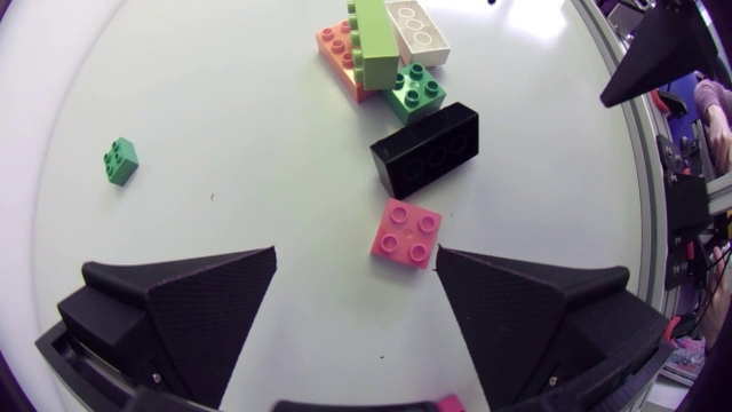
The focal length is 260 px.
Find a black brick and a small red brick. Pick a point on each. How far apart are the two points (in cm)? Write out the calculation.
Black brick: pixel (426, 149), depth ≈ 13.3 cm
Small red brick: pixel (406, 232), depth ≈ 13.4 cm
Gap in the image plane ≈ 4.5 cm
Depth gap = 13.4 - 13.3 = 0.1 cm
Distance = sqrt(gap in the image plane^2 + depth gap^2) = sqrt(4.5^2 + 0.1^2) = 4.5 cm
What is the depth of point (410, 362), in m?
0.132
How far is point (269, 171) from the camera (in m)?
0.166
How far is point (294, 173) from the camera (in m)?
0.164
